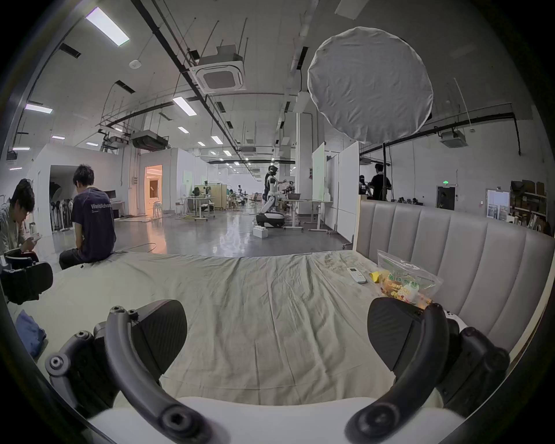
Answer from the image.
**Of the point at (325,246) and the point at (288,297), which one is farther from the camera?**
The point at (325,246) is the more distant one.

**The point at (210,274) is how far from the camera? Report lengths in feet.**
I'd say 2.4 feet.

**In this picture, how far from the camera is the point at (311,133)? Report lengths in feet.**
Roughly 18.1 feet from the viewpoint.

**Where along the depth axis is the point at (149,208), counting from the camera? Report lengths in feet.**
About 18.9 feet.

